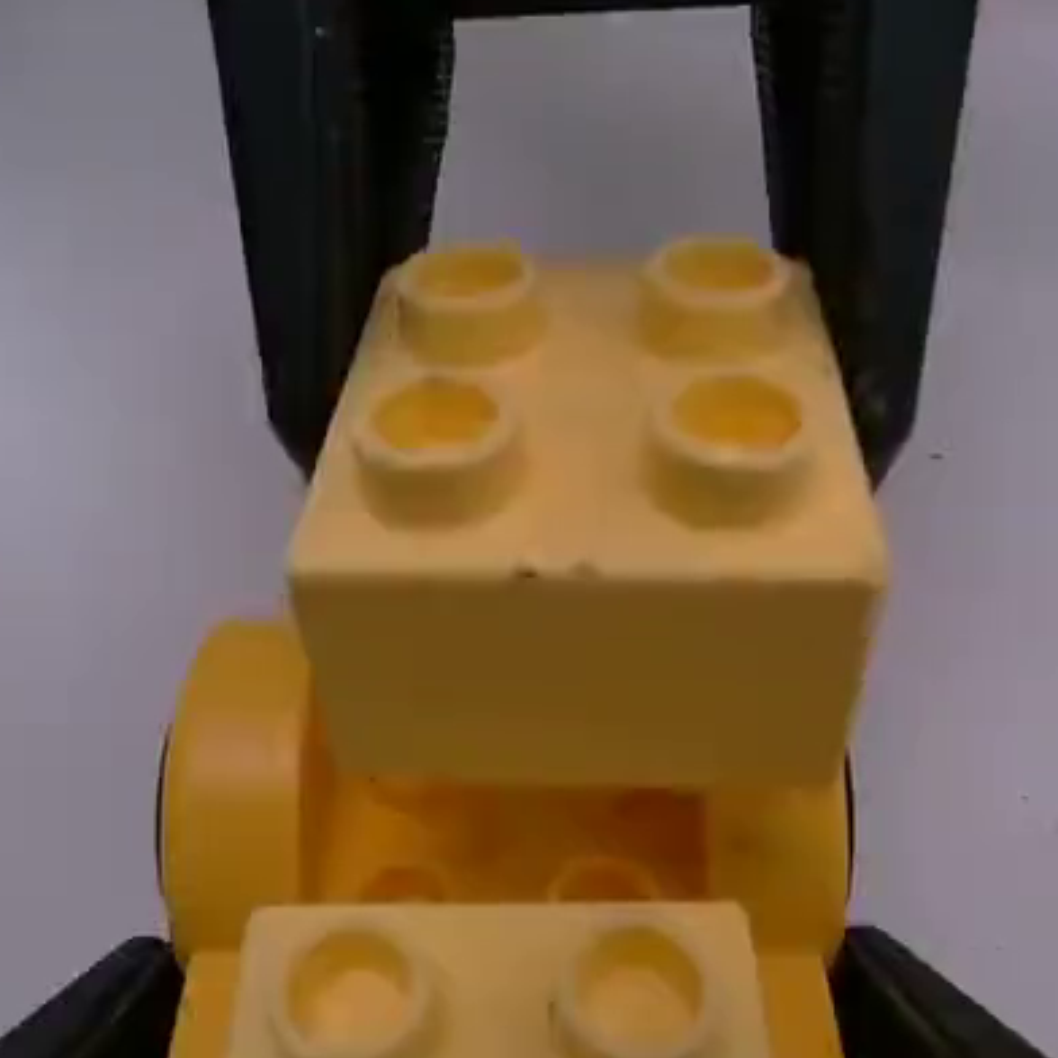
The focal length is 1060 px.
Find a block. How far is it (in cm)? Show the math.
Pixel: (592, 560)
Edge pixels: (303, 512), (875, 512)
Apparent size = 875 − 303 = 572 px
Actual size ≈ 3.3 cm
Distance from the camera = focal length × actual size / apparent size = 1060 × 3.3 / 572 = 6.1 cm
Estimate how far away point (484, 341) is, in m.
0.072
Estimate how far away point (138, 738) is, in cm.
12.8
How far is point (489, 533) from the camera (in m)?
0.061
